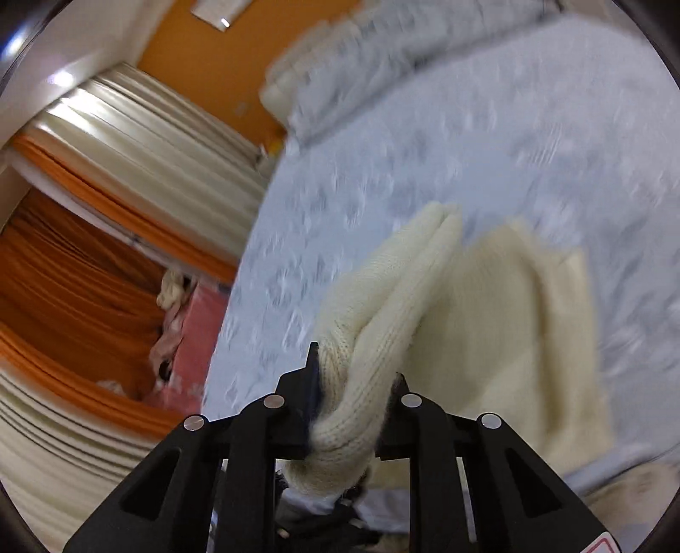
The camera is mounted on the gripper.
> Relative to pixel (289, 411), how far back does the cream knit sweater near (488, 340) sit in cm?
about 14.7cm
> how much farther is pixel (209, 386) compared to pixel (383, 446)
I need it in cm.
about 58.6cm
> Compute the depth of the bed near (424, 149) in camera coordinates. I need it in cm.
about 46.8cm
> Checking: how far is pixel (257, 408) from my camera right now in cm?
about 7.5cm
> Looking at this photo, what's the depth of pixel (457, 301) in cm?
about 26.3cm
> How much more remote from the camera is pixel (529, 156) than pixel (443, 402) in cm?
about 5.1cm
